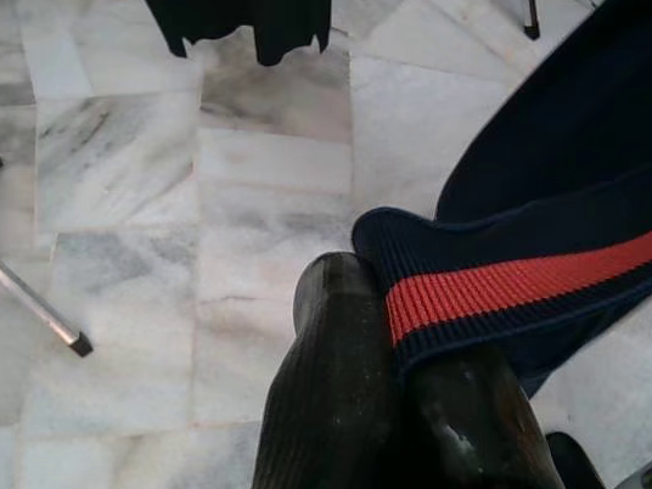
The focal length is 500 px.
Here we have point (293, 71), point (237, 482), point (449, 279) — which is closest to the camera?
point (449, 279)

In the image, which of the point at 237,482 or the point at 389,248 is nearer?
the point at 389,248

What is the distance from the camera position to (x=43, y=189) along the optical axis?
913mm

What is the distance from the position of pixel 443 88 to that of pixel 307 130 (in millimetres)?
285

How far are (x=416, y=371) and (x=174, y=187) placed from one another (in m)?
0.899

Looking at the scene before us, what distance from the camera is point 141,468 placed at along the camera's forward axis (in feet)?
2.393

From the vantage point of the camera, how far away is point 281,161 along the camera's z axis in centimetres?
91.4

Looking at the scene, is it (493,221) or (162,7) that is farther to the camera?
(162,7)

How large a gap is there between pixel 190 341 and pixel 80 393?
0.179 meters

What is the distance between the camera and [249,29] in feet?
3.401

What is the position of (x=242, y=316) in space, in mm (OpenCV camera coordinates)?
(-134, 118, 807)

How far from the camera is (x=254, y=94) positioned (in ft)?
3.192

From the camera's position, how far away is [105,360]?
790mm

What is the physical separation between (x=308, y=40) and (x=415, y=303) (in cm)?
84.2

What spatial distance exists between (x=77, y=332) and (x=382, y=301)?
827 mm

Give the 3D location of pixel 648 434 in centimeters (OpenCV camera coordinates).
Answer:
(46.8, 27.6, 69.3)

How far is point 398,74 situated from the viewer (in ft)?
3.208

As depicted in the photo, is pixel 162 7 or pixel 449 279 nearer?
pixel 449 279

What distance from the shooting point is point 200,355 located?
2.580 ft

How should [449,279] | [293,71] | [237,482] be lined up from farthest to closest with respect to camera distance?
[293,71] → [237,482] → [449,279]

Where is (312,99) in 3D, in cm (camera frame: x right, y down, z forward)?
(-2.6, -28.4, 96.3)

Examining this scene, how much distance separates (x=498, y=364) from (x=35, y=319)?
91.3 cm

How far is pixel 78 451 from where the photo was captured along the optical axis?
742 millimetres
